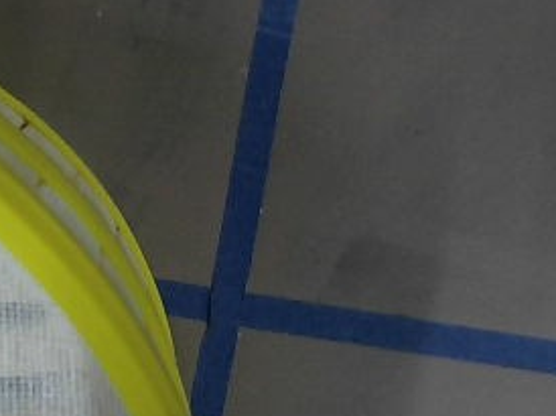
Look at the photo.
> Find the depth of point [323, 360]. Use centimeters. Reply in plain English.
Looks like 28.7 centimeters.
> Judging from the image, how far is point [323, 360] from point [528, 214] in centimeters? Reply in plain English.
roughly 7.5 centimeters
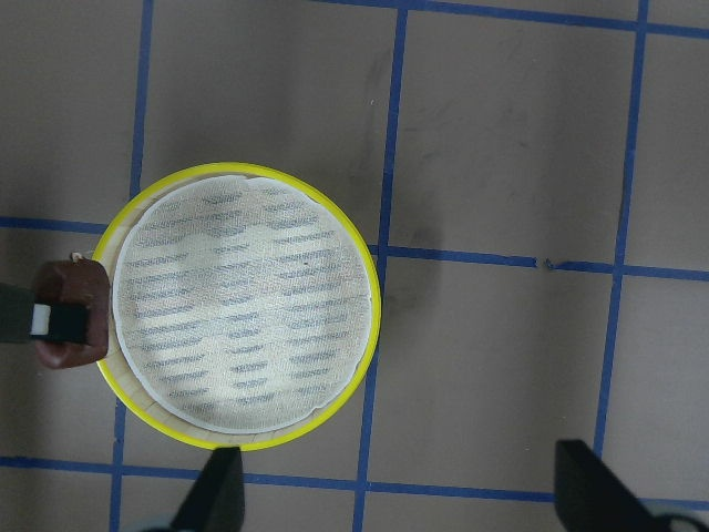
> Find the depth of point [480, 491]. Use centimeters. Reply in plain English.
Looks like 52.6 centimeters.
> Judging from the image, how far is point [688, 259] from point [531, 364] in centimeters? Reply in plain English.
roughly 19.2 centimeters
